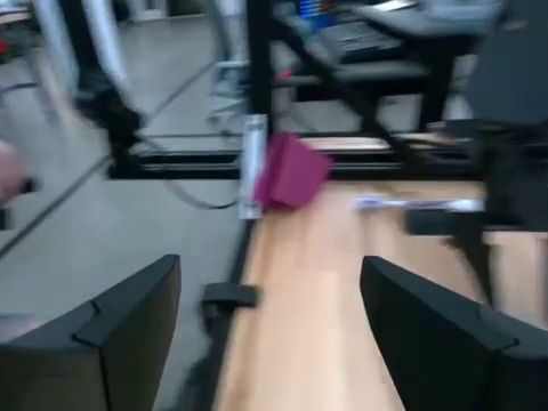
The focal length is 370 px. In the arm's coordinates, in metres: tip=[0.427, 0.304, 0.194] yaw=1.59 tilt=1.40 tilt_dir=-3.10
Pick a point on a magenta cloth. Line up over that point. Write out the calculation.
Magenta cloth: at (296, 171)
Spot straight below the gripper: below the image
Error right in the image ~ 0.052 m
Error up in the image ~ 0.370 m
Image right, in the arm's axes = (cos(yaw), sin(yaw)) = (cos(1.59), sin(1.59)) = (-0.019, 1.000)
Image up, in the arm's axes = (-sin(yaw), cos(yaw)) = (-1.000, -0.019)
Move = error right * image right + error up * image up = 0.052 * (-0.019, 1.000) + 0.370 * (-1.000, -0.019) = (-0.371, 0.045) m
Target = tip + move = (0.427, 0.304) + (-0.371, 0.045) = (0.056, 0.349) m
Length of the move = sqrt((-0.371)**2 + 0.045**2) = 0.374 m
Lined up already (within 0.02 m)? 0.374 >= 0.02, so no
